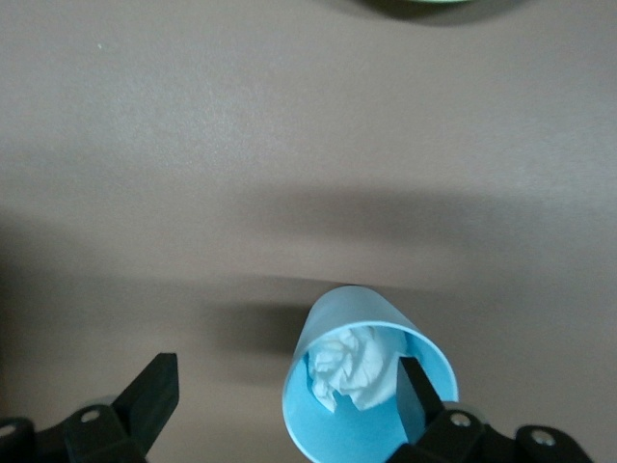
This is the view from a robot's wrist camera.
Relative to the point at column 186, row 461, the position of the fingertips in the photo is higher.
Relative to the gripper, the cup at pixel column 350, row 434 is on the right.
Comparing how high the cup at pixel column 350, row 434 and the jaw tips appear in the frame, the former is lower.
